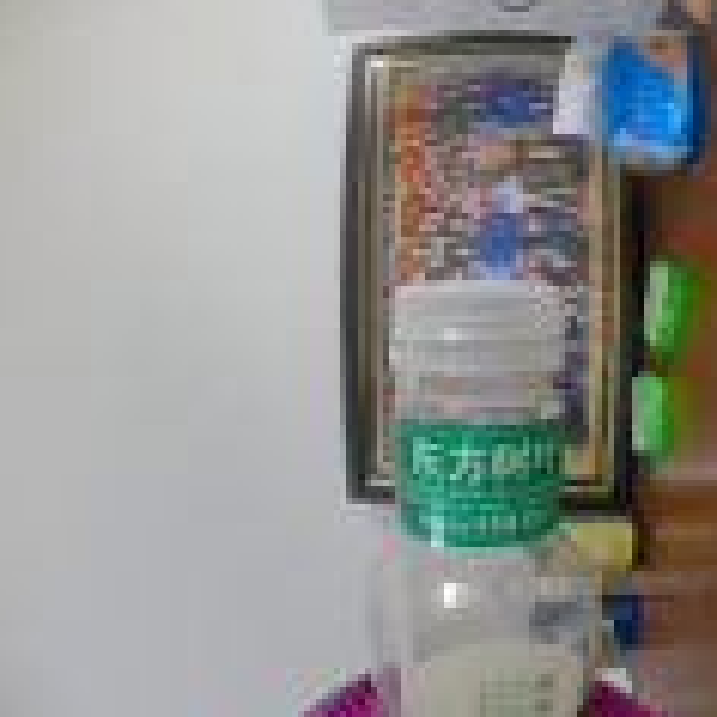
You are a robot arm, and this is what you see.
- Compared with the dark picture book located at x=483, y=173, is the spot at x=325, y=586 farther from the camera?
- yep
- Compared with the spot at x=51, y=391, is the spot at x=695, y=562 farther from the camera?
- nope
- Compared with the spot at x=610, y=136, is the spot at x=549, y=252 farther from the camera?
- yep
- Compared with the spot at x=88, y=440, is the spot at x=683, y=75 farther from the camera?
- nope
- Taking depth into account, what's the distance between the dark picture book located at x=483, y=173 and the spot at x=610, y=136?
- about 20.6 cm
